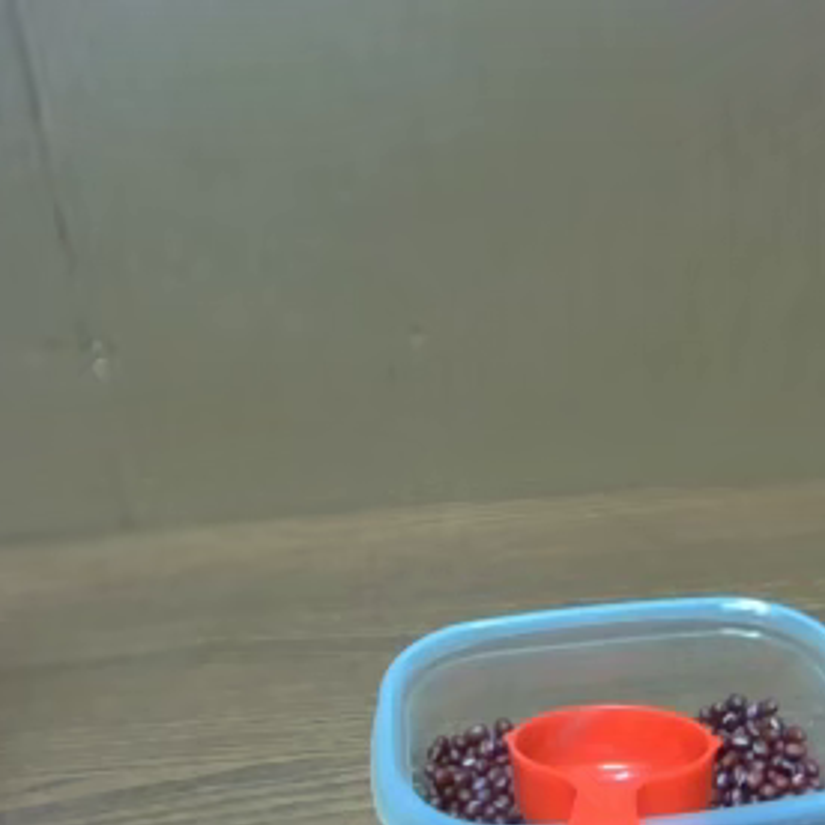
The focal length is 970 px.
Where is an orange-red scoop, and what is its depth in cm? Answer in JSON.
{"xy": [608, 751], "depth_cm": 33.1}
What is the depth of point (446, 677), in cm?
34.6
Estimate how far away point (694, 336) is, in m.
0.595
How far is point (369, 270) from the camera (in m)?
0.566
